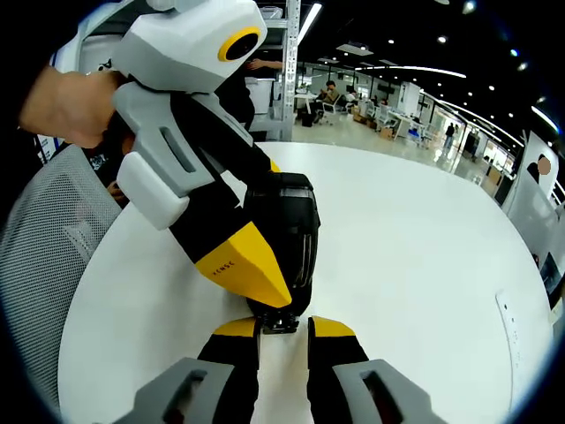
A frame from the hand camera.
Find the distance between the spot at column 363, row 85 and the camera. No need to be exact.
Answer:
4.25 metres
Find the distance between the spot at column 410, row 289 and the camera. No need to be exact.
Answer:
0.15 metres
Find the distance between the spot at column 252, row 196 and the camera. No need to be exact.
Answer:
0.10 metres
